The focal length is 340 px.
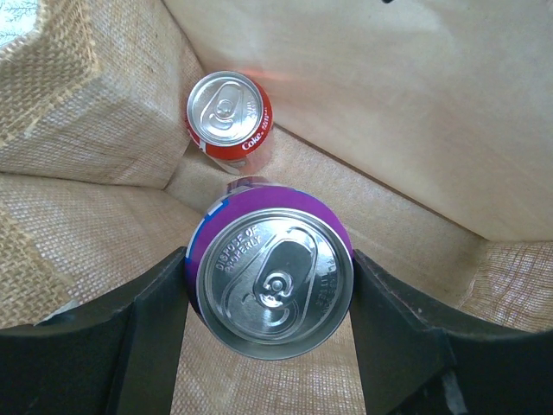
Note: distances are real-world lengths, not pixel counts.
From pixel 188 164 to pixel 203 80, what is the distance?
0.417 ft

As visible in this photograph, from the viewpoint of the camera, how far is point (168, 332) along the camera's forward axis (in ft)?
0.352

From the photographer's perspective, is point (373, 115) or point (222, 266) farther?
point (373, 115)

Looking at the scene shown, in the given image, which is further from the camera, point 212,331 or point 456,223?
point 456,223

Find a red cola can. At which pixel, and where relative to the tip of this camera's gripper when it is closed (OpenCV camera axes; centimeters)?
(229, 115), offset (-3.1, -8.7, 9.0)

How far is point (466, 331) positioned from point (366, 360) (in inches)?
2.27

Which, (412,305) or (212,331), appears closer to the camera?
(412,305)

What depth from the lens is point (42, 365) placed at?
2.04 inches

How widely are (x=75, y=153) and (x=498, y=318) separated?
314 mm

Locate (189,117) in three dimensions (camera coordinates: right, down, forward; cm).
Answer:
(-6.2, -6.7, 23.5)

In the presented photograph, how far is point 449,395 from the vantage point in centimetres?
6.3

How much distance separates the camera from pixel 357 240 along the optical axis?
1.135 ft

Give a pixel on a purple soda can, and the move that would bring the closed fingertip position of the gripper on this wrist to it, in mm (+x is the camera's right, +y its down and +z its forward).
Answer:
[272,280], offset (2, 4, -39)

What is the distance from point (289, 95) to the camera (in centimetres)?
27.1

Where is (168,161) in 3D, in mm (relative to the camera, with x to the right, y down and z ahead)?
(-96, -45, 295)

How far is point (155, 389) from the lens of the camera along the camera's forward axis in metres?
0.096

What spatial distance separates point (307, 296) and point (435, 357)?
5.3 centimetres

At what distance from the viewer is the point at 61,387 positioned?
2.28 inches

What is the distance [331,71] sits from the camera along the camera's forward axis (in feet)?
0.720
